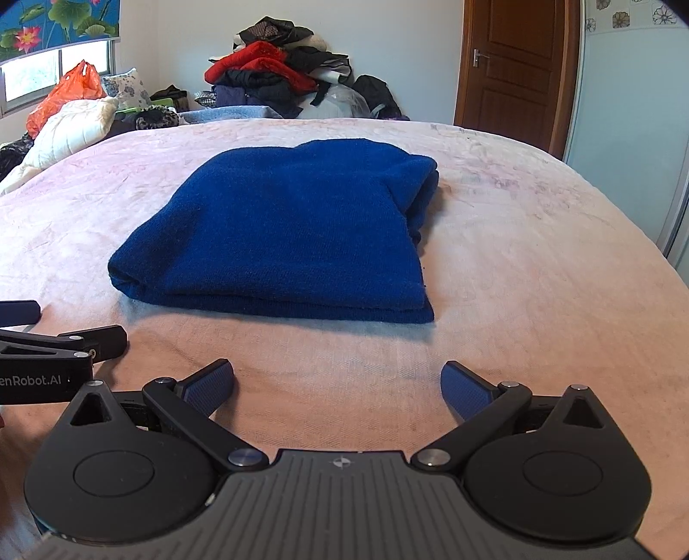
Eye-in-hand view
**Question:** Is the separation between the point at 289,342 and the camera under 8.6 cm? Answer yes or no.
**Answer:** no

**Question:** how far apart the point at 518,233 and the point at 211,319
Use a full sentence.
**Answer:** The point at 518,233 and the point at 211,319 sit about 26.4 cm from each other.

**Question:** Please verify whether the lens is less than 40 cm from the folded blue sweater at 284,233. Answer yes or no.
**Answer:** yes

